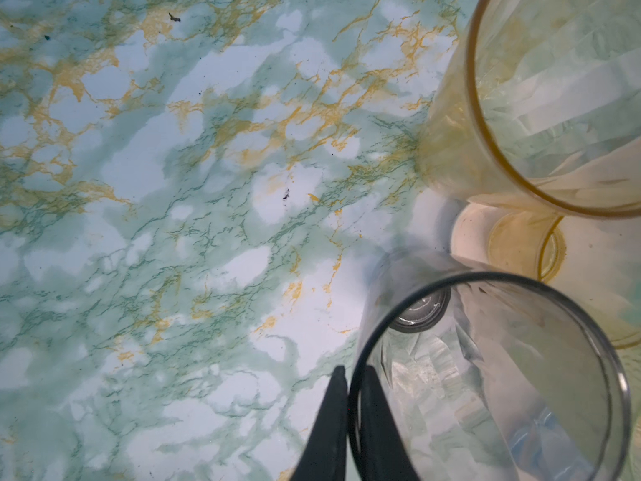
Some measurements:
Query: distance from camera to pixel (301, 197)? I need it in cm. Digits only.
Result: 22
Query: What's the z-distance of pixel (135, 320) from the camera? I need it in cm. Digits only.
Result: 25
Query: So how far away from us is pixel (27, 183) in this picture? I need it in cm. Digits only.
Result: 25
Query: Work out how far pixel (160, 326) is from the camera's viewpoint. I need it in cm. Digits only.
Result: 25
